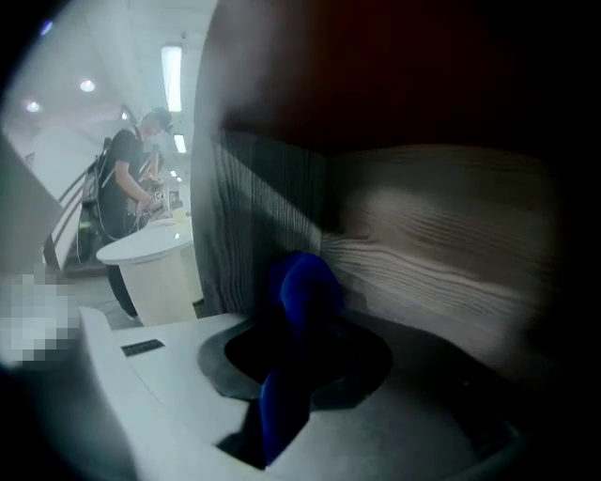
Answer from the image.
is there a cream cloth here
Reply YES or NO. NO
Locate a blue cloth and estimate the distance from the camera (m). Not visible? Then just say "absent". (302,287), 0.106 m
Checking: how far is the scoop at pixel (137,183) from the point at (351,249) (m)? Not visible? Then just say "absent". absent
